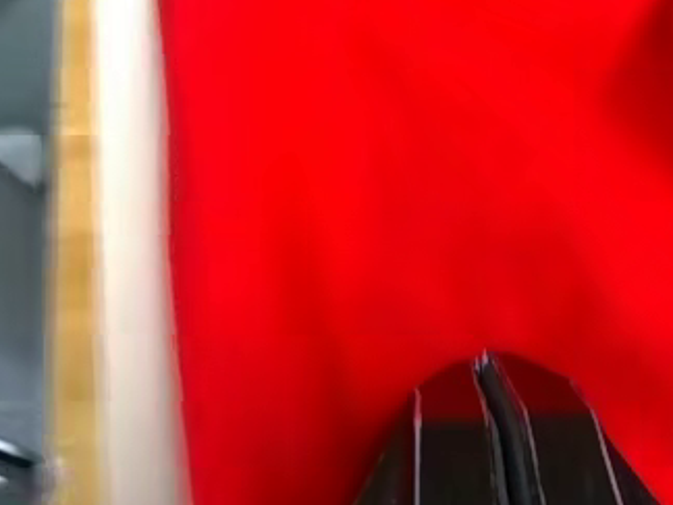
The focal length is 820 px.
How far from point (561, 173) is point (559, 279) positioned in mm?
17

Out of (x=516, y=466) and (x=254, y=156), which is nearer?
(x=516, y=466)

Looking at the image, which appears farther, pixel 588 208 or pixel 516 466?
pixel 588 208

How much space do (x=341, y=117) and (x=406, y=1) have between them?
0.072 feet

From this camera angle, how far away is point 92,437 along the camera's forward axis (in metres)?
0.096

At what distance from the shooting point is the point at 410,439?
0.071m

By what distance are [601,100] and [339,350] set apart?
53 mm

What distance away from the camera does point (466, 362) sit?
0.088 metres

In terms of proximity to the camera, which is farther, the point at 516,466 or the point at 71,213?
the point at 71,213

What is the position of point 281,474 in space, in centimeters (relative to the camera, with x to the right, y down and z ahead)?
(-0.6, 2.4, 8.7)

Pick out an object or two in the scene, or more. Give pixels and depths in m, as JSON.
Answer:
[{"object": "cloth", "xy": [605, 115], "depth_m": 0.113}]

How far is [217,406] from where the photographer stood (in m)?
0.091

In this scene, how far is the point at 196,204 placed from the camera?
0.341 feet

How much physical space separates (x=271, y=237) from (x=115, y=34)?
52 mm

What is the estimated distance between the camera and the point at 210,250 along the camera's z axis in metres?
0.100

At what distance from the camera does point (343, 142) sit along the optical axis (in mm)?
109

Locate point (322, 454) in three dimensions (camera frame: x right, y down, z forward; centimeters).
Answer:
(-0.1, 2.2, 8.9)

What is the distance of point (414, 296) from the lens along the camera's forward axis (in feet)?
0.322
